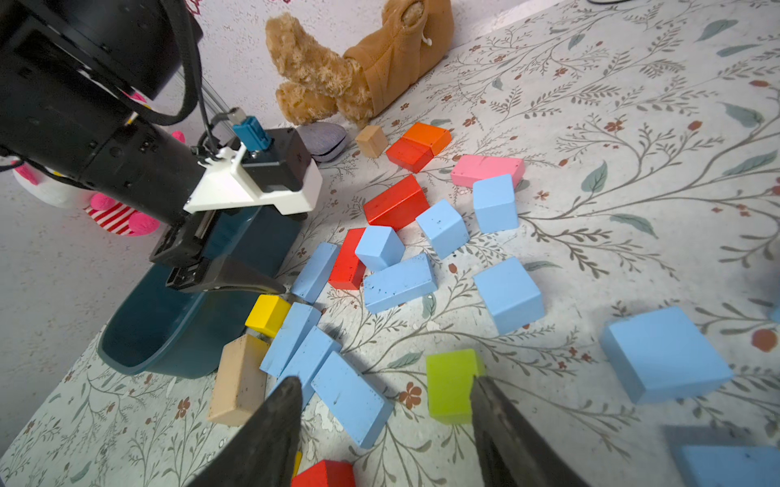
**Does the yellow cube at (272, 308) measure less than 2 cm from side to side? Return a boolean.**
False

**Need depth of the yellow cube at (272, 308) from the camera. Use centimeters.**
About 25.4 cm

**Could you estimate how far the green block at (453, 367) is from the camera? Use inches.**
About 6.1 in

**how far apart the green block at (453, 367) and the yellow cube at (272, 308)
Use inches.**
About 6.9 in

